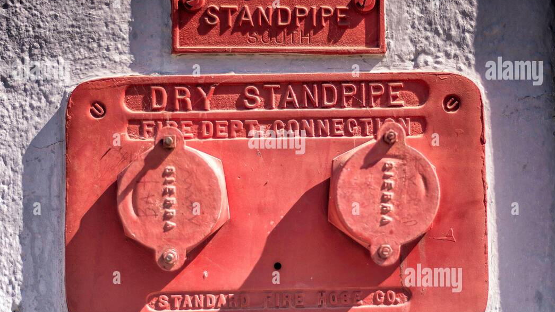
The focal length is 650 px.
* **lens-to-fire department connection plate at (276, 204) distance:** 24.3 inches
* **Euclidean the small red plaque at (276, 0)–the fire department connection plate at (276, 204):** 7.8 inches
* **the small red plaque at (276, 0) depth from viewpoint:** 24.7 inches
